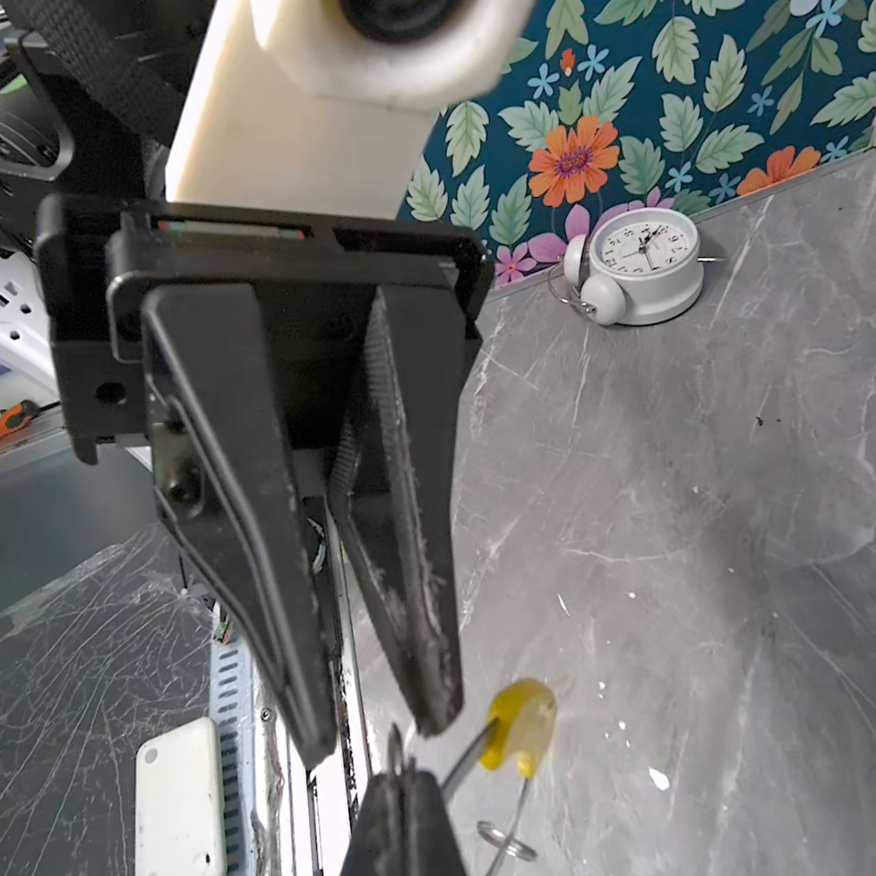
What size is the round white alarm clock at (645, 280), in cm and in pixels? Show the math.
Actual span ≈ 11.9 cm
Endpoints: (614, 218), (664, 319)
Apparent span = √((664 - 614)² + (319 - 218)²) = 113 px
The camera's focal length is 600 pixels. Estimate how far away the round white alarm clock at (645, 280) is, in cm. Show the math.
Distance = focal length × actual span / apparent span = 600 × 11.9 / 113 = 63.2 cm
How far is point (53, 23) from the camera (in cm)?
15.2
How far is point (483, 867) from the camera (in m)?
0.388
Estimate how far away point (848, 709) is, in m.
0.384
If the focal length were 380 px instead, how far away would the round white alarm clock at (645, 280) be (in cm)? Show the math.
Distance = focal length × actual span / apparent span = 380 × 11.9 / 113 = 40.0 cm
